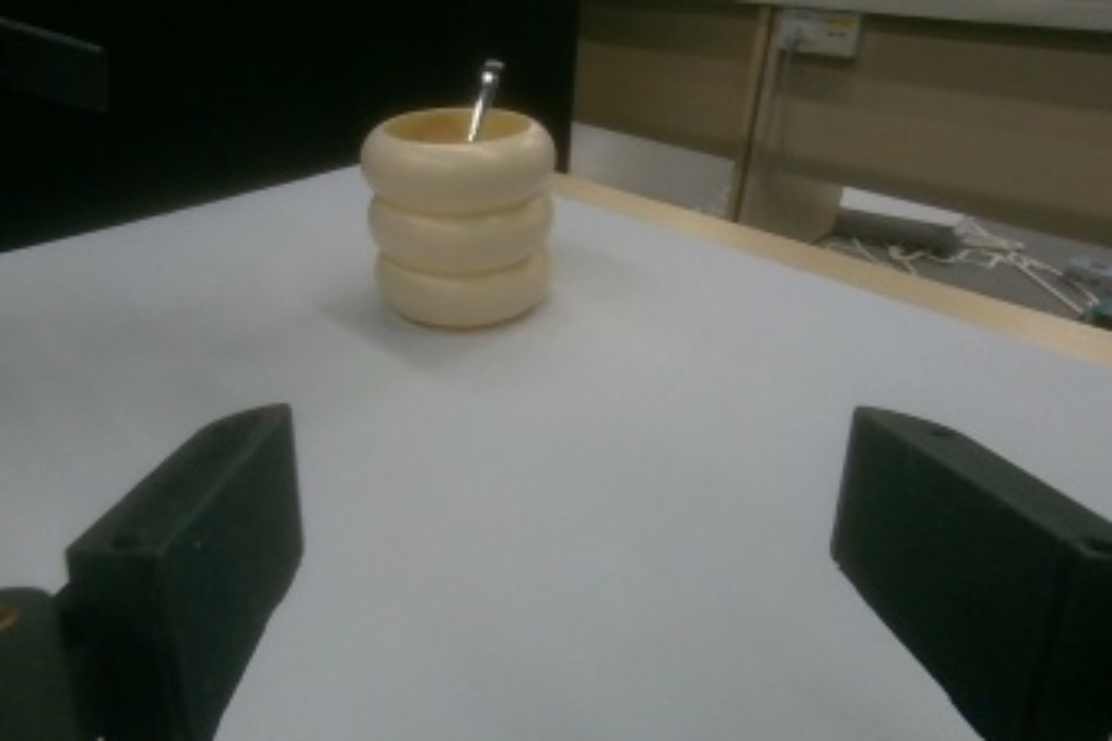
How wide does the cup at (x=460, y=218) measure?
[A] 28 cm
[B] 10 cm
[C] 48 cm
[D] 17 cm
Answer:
B
